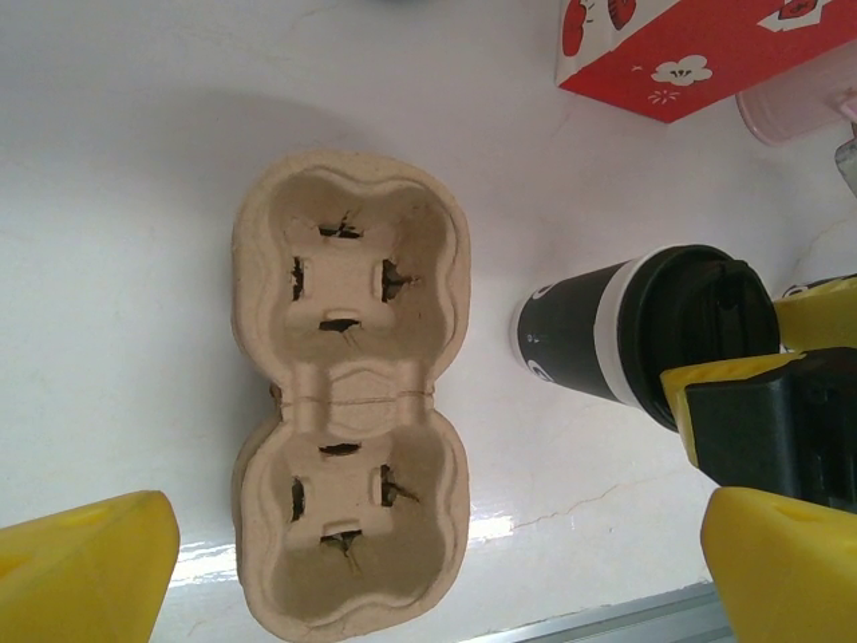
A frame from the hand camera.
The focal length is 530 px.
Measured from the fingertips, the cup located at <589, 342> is 18 cm away.
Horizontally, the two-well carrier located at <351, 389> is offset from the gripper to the left.
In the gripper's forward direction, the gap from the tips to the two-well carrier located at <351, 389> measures 13 cm.
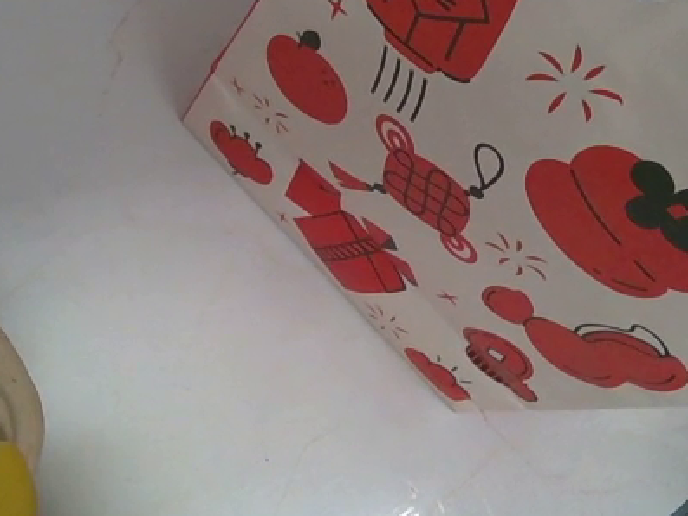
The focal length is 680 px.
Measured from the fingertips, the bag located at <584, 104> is 11 cm away.
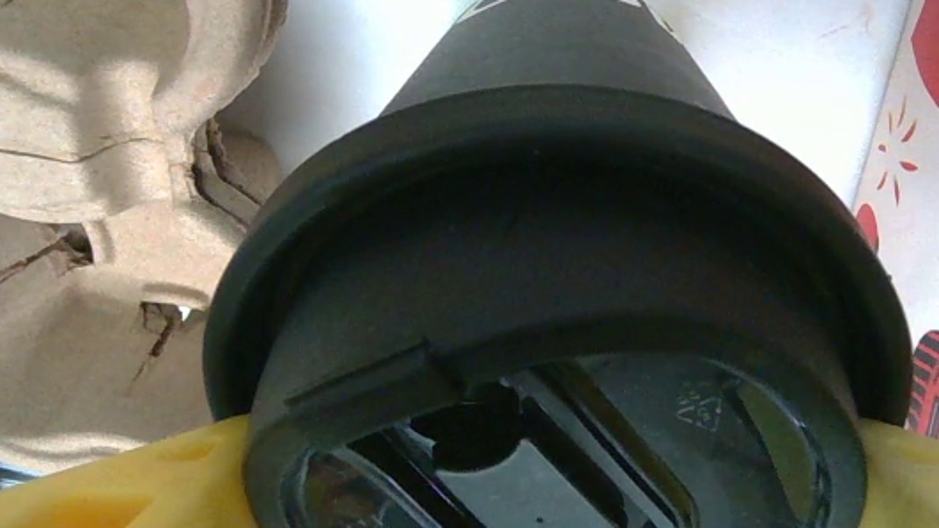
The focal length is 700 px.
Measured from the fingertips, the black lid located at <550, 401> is 3 cm away.
